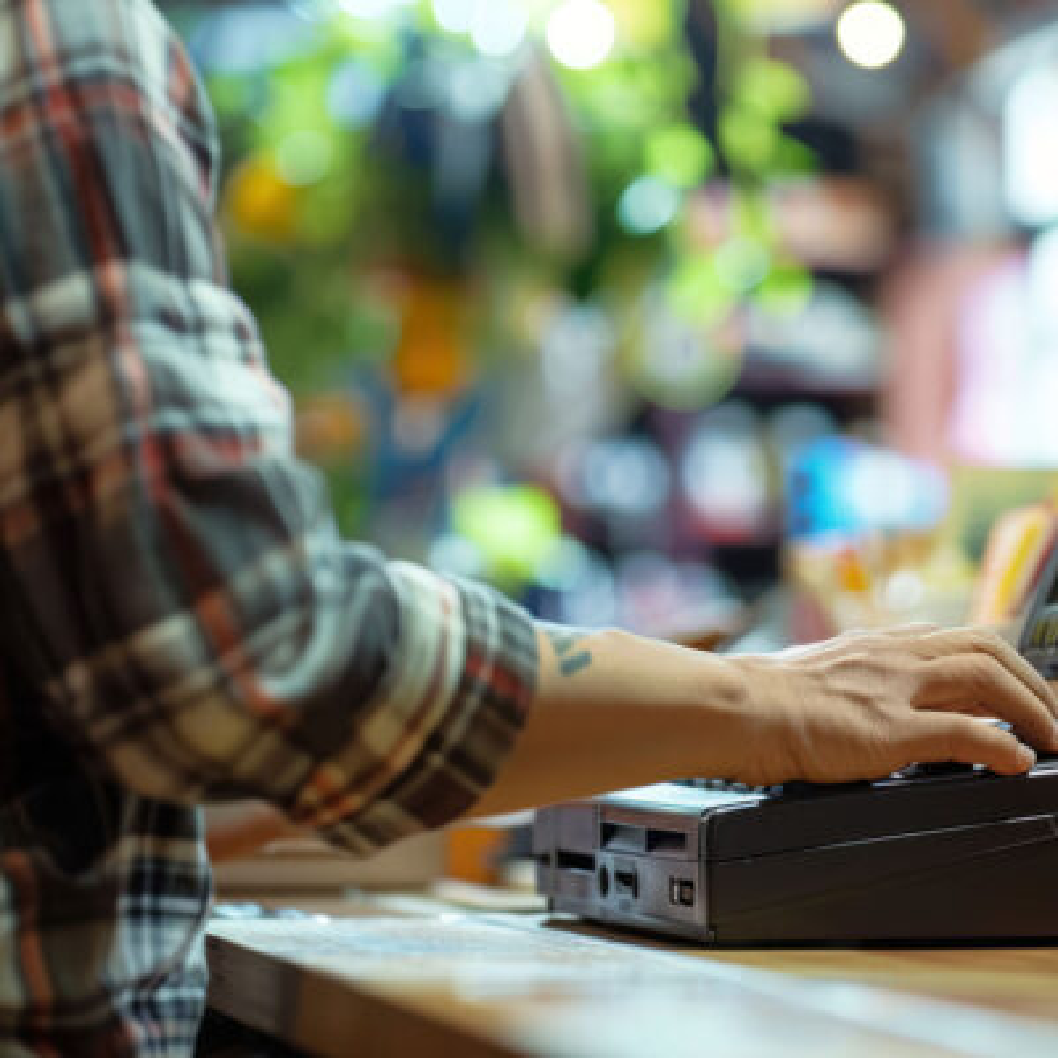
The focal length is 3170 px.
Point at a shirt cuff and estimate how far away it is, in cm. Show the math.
Pixel: (443, 707)
Endpoints: (384, 845), (488, 588)
Size in pixels = sqrt((488 - 384)**2 + (845 - 588)**2) = 277 px
True size ~ 11.4 cm
Depth = focal length * true size / size in pixels = 3170 * 11.4 / 277 = 130.5 cm
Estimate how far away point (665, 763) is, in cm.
139.3
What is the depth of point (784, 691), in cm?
145.8
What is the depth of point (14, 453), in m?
1.244
